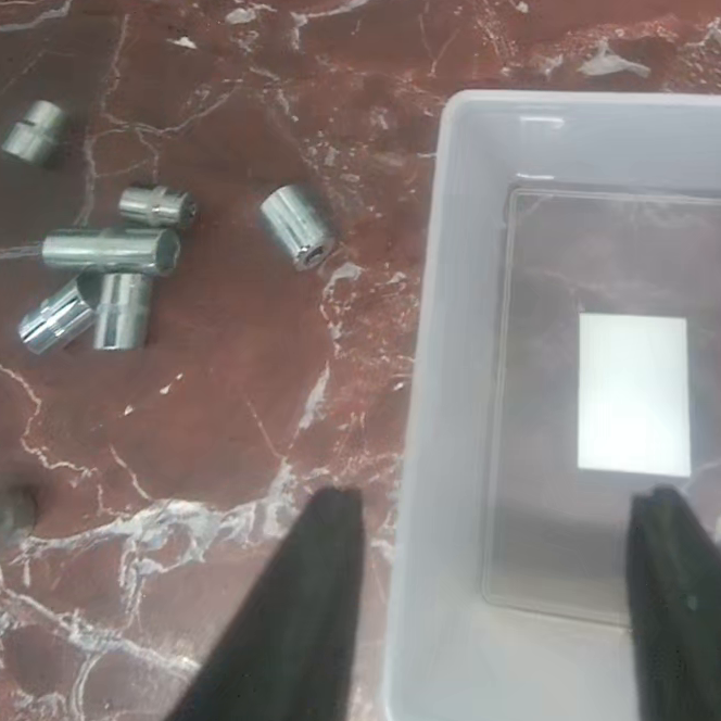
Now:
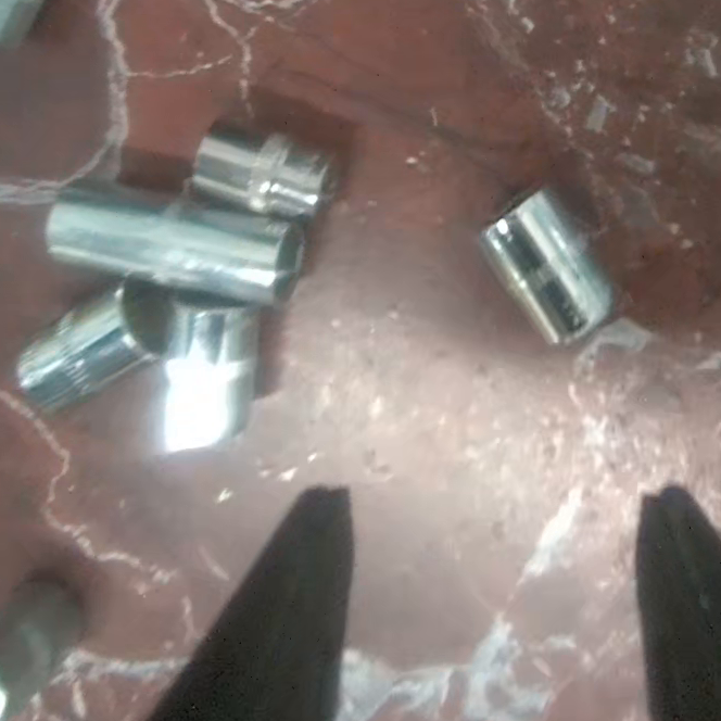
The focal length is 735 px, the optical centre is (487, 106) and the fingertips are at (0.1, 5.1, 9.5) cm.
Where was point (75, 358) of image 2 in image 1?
[51, 317]
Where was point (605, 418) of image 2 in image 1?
[340, 322]
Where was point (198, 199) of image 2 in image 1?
[122, 223]
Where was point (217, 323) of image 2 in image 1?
[126, 281]
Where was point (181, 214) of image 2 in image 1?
[112, 231]
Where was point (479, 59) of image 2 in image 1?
[271, 139]
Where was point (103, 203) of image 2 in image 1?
[73, 233]
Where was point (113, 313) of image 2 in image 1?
[73, 289]
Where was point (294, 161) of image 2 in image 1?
[168, 194]
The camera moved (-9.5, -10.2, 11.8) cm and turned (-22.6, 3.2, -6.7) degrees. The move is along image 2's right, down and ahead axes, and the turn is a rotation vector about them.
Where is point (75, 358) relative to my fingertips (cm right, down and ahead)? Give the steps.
Same point in image 1: (51, 317)
Lens distortion: small
Without the rotation = (51, 317) rotated by (22.6, -3.2, 6.7) degrees = (-2, -31)
Shift in y = -31 - 358 = -389 px
Pixels from centre = -31 - 106 = -137 px
Depth = (focal length * move down - pixels from centre * move ahead) / shift = (735 * (-10.2) - (-137) * 11.8) / (-389) = (-7497 - (-1616.6)) / (-389) = -5880.4 / (-389) = 15.1 cm
Right of the camera: about -8.5 cm
Down from the camera: about 4.9 cm
From the fingertips = (right, down, depth) - fingertips = (-8.5, 4.9, 15.1) - (0.1, 5.1, 9.5) = (-8.6, -0.2, 5.6) cm
Between the fingers? no
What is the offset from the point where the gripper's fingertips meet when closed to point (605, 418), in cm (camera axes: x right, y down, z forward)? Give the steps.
Same point in image 1: (340, 322)
Lens distortion: small
Without the rotation = (340, 322) rotated by (22.6, -3.2, 6.7) degrees = (295, 7)
Shift in y = 7 - 418 = -411 px
Pixels from centre = 7 - 106 = -99 px
Depth = (focal length * move down - pixels from centre * move ahead) / shift = (735 * (-10.2) - (-99) * 11.8) / (-411) = (-7497 - (-1168.2)) / (-411) = -6328.8 / (-411) = 15.4 cm
Right of the camera: about 2.5 cm
Down from the camera: about 6.1 cm
From the fingertips = (right, down, depth) - fingertips = (2.5, 6.1, 15.4) - (0.1, 5.1, 9.5) = (2.4, 1.0, 5.9) cm
Between the fingers? no
